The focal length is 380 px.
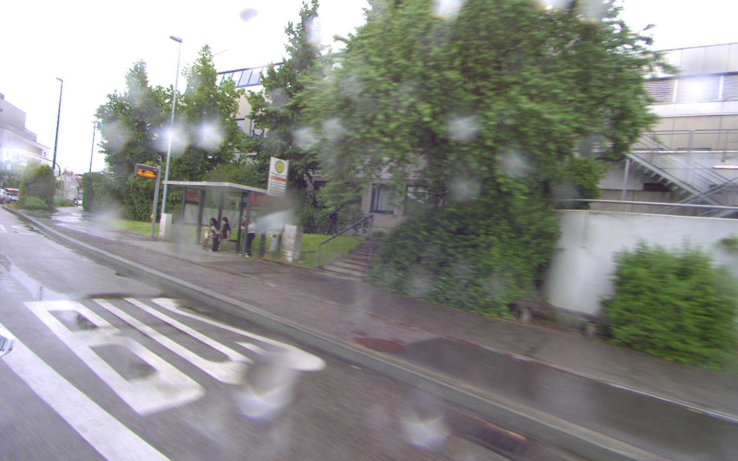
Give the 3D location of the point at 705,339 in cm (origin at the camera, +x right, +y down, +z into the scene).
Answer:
(615, 174, 696)

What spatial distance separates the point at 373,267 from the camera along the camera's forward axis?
11474 millimetres

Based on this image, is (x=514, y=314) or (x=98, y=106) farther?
(x=98, y=106)

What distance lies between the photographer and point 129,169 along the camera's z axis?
31574 millimetres

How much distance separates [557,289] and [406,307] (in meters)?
4.02

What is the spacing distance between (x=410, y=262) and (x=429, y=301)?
1154 mm

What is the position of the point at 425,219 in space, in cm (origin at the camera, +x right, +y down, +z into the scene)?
(144, -53, 998)

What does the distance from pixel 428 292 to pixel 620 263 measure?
424cm

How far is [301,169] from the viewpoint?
2028 cm

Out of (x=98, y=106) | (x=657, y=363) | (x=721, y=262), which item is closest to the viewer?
(x=657, y=363)

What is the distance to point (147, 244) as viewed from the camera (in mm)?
14224

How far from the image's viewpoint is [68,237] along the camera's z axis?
12.9 m

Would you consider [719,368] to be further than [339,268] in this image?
No

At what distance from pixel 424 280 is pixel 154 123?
29.3m

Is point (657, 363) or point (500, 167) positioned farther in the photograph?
point (500, 167)

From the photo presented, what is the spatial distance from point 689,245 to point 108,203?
3925cm

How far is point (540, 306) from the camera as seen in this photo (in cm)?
832

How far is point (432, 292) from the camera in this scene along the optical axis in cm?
957

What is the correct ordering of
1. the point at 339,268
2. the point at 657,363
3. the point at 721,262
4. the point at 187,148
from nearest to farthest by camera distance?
the point at 657,363 < the point at 721,262 < the point at 339,268 < the point at 187,148

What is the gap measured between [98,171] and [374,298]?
4242 cm

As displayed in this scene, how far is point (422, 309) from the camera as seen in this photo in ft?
27.5

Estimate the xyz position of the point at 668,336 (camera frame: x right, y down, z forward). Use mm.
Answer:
(5349, 1655, 6807)

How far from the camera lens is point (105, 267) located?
881 centimetres
